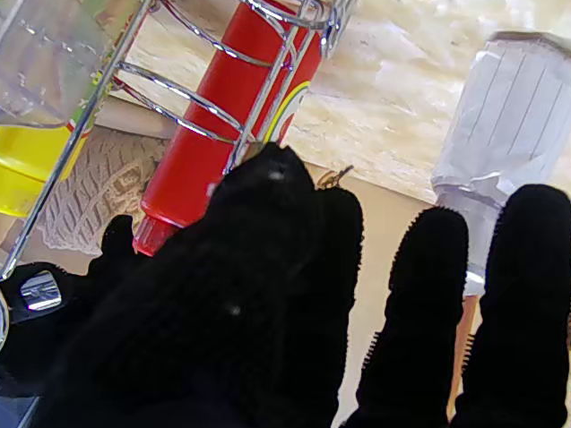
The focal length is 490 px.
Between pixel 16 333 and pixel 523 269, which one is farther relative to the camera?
pixel 16 333

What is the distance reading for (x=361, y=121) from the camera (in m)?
0.33

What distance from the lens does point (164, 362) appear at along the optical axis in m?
0.06

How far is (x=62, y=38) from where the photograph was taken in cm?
14.5

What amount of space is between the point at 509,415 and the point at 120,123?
0.65 meters

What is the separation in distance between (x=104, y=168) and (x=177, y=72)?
269 millimetres

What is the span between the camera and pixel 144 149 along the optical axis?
2.142 ft

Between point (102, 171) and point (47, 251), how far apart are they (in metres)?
0.12

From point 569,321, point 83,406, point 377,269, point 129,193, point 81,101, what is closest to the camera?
point 83,406

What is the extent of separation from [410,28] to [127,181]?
1.629 feet

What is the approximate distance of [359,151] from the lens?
0.40 m

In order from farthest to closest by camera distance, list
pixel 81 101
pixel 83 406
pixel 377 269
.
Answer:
pixel 377 269 → pixel 81 101 → pixel 83 406

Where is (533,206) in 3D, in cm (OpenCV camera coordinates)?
(6.1, -0.2, 11.5)

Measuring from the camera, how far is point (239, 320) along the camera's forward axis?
65mm

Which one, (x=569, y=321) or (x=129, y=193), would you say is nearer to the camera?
(x=569, y=321)

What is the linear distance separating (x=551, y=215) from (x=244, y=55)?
13.8cm

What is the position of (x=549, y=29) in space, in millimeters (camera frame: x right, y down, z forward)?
(90, -63, 163)

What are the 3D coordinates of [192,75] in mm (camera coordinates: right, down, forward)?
(-72, -110, 421)

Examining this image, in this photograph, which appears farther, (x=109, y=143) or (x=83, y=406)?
(x=109, y=143)

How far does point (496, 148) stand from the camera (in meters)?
0.16

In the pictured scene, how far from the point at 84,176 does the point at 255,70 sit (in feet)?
1.66

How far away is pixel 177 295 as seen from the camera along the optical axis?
0.07 meters

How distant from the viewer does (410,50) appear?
220 millimetres
